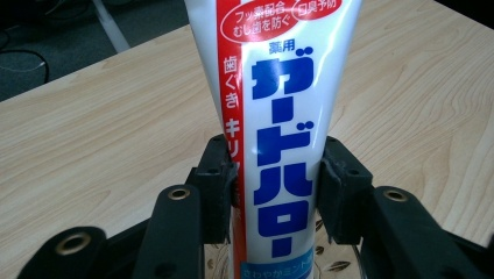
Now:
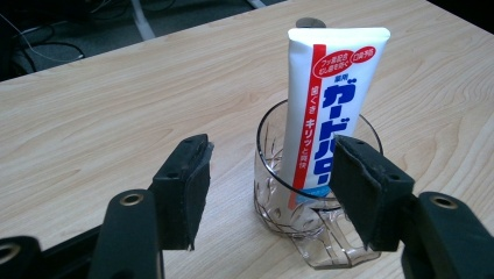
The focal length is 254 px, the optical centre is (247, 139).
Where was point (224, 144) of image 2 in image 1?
hidden
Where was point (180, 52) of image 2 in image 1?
[120, 83]
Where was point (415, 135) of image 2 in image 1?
[400, 167]
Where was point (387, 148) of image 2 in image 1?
hidden
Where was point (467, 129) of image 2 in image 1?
[459, 153]
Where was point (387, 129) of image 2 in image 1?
[367, 163]
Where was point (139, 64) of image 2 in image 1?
[70, 103]
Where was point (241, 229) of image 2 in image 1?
out of view
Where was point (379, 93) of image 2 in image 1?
[356, 114]
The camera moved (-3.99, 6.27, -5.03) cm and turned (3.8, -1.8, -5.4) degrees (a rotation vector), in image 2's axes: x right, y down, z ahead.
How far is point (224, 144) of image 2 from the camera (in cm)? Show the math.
Same point in image 1: hidden, so can't triangulate
Estimated depth ≈ 27.3 cm
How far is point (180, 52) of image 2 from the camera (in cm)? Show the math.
Same point in image 1: (120, 83)
Lens distortion: small
Without the rotation = (120, 83) rotated by (-3.8, 1.8, 5.4) degrees = (136, 90)
Parallax in x = 136 − 180 = -44 px
Pixels from centre = 136 − 247 = -111 px
Depth = (focal length × move right − pixels from centre × move ahead) ÷ parallax = (254 × (-3.99) − (-111) × (-5.03)) ÷ (-44) = (-1013.46 − 558.33) ÷ (-44) = -1571.79 ÷ (-44) = 35.7 cm
